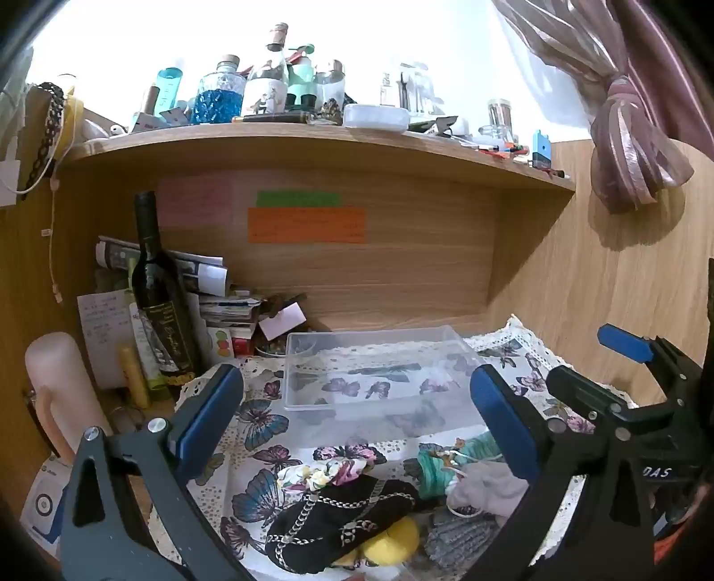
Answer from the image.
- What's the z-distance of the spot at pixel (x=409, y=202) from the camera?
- Roughly 50.1 cm from the viewpoint.
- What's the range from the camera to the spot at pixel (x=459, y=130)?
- Roughly 30.5 cm.
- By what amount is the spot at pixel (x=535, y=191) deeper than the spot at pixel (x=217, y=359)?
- Something like 6.5 cm.
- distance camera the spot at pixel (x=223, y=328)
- Estimated at 35.4 cm.
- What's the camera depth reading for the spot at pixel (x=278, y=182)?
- 43.1 cm, roughly.
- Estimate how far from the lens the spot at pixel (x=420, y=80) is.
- The depth is 39.7 cm.
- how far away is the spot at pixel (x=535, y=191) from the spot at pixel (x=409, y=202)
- Best guess: 26.2 cm.
